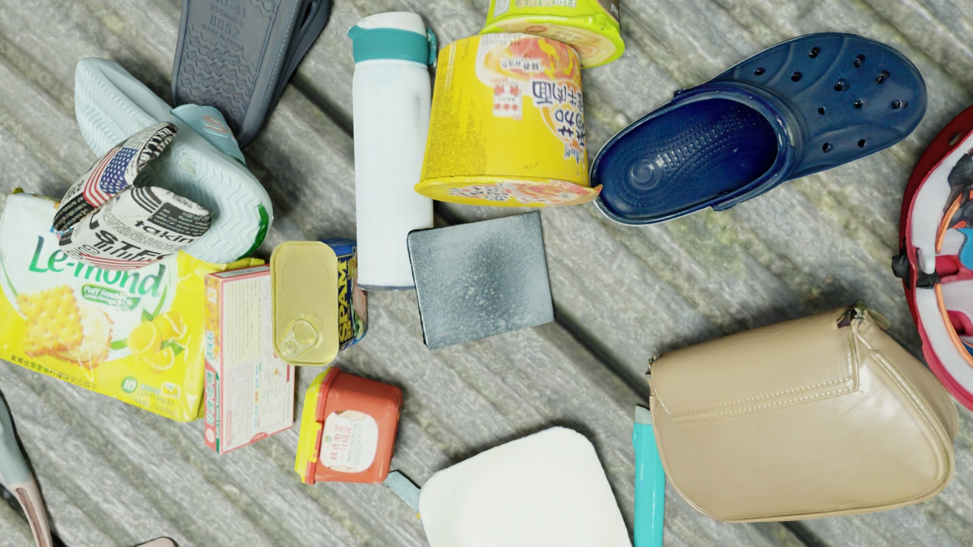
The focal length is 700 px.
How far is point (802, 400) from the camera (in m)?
0.474
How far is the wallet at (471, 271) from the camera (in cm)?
57.8
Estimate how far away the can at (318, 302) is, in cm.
59.5
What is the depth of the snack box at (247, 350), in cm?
60.5
